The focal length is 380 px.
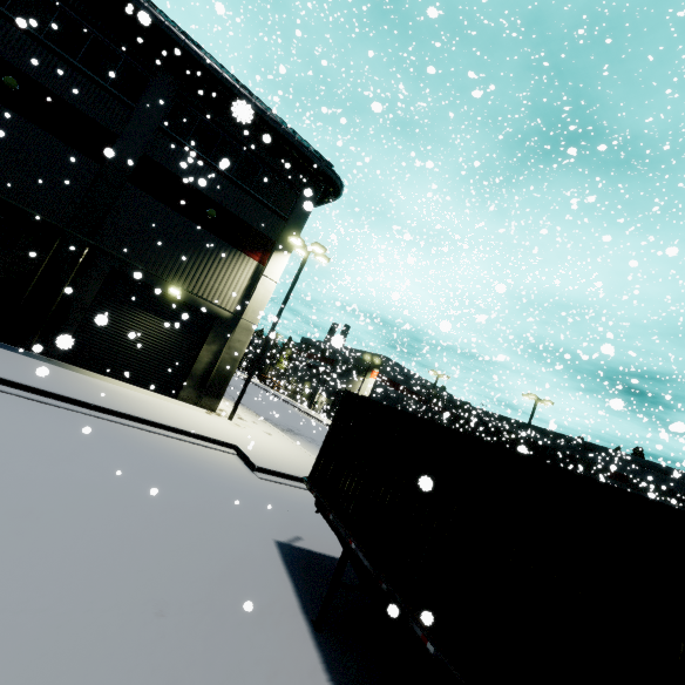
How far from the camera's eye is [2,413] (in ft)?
28.1

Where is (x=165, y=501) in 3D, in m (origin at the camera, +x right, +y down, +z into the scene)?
(-3.69, 3.31, 7.83)

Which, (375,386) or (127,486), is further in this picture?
(375,386)

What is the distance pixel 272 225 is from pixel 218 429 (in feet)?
35.2

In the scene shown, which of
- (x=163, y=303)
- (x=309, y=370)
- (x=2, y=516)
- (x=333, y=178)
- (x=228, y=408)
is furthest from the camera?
(x=309, y=370)

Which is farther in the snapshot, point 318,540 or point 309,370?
point 309,370

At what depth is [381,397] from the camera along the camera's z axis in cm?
5161

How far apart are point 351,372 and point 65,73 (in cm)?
4514

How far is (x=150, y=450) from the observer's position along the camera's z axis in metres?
10.4

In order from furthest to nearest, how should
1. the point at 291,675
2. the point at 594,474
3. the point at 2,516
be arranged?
the point at 594,474 → the point at 2,516 → the point at 291,675

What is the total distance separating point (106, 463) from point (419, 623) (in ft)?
24.3

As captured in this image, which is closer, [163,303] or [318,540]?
[318,540]

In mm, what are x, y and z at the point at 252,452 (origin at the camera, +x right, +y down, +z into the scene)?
(-3423, 4138, 14221)

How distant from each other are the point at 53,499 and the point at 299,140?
59.1 ft

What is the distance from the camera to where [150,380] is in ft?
57.6

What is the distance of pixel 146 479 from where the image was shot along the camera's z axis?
8465 millimetres

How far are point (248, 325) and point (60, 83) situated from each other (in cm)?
1204

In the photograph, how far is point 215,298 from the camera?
60.5 ft

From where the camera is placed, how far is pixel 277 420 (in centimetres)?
2908

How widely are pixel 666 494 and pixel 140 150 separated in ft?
187

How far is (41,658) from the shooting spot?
141 inches

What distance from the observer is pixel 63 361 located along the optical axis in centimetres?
1554

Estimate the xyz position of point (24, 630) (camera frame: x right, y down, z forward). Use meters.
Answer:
(-3.20, 2.88, 3.77)
